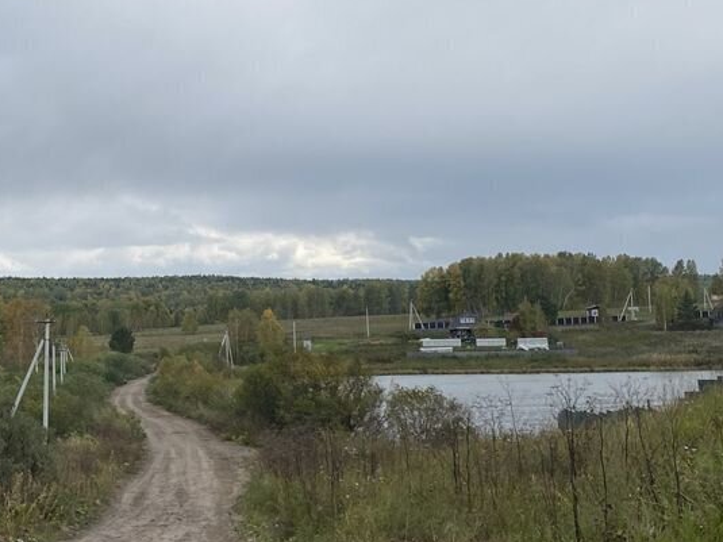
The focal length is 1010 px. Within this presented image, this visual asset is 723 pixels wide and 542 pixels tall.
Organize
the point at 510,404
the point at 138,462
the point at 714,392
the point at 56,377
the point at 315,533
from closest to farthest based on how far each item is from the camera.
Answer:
the point at 714,392 → the point at 315,533 → the point at 510,404 → the point at 138,462 → the point at 56,377

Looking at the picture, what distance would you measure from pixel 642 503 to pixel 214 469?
29770 mm

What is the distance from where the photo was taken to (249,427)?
50.3 m

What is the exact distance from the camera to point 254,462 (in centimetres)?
3667

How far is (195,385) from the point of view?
70.8 meters

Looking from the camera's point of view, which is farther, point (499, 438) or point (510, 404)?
point (510, 404)

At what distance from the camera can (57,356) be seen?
225ft

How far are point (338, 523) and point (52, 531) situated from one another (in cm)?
727

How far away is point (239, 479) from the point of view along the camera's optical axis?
33761 mm

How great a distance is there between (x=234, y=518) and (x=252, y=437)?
26043 mm

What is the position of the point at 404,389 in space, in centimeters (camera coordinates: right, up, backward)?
(156, -482, -4189)

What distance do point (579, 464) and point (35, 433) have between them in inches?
799

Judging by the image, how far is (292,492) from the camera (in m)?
19.5

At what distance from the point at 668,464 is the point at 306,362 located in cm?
3779

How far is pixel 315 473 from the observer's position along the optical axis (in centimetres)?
1936

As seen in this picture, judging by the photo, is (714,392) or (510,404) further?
(510,404)

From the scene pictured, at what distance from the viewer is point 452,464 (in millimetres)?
14773

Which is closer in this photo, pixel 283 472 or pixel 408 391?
pixel 283 472

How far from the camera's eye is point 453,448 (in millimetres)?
14861

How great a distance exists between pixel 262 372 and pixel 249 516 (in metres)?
27.4

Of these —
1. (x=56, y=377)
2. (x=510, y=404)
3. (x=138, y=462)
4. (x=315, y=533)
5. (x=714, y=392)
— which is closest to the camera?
(x=714, y=392)

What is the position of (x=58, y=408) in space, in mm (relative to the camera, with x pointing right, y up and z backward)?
(-14359, -6654, -46402)

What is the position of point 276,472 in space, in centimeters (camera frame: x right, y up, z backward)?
(-199, -460, -2310)
